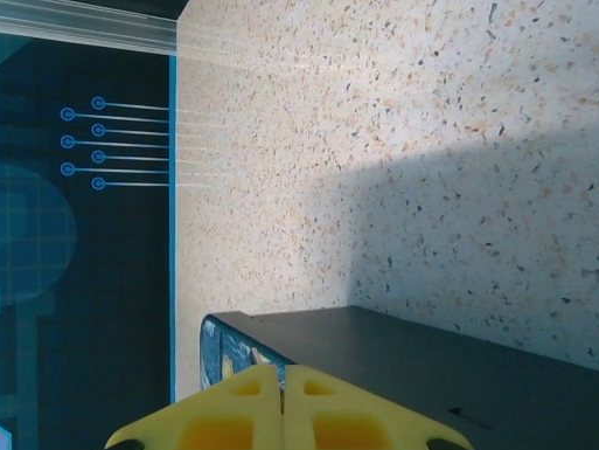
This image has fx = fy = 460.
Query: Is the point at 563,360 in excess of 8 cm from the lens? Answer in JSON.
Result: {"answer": true}
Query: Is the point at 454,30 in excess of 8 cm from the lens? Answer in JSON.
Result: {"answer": true}
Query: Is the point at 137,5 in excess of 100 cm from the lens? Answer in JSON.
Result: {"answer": false}
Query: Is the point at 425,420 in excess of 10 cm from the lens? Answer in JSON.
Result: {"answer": false}
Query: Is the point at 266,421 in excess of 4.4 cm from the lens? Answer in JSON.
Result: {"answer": true}
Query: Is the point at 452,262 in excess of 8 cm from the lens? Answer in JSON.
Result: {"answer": true}
